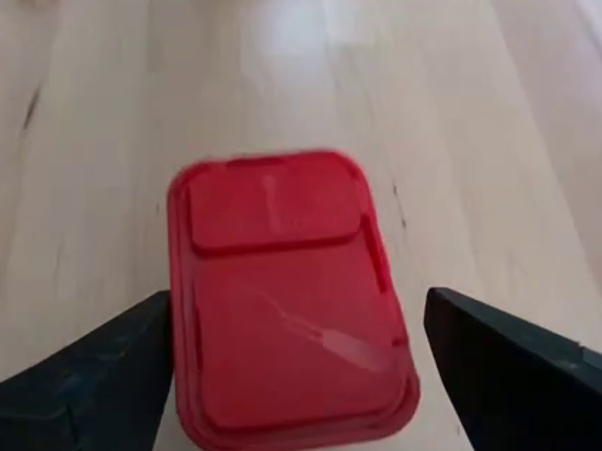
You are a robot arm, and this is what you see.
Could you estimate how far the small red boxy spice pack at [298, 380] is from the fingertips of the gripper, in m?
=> 0.021 m
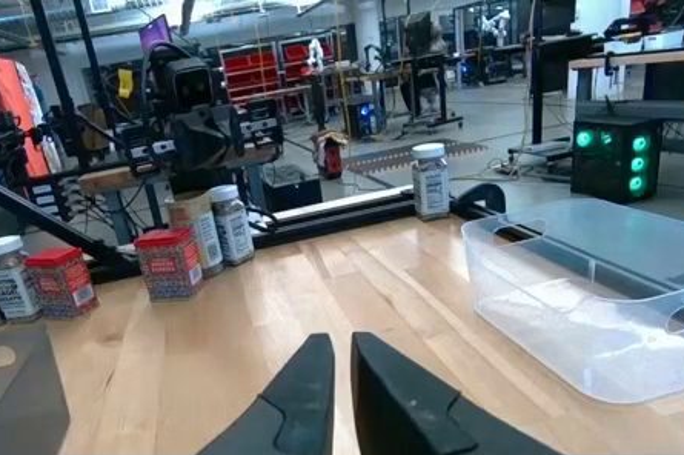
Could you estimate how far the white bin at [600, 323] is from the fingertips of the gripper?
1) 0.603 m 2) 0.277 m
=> 2)
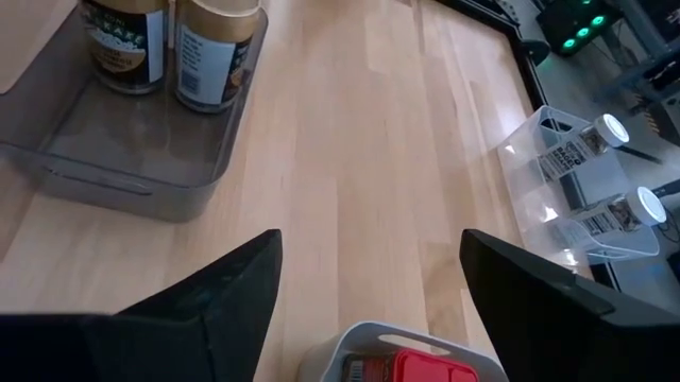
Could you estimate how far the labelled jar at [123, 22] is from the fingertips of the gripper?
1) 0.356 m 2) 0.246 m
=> 2)
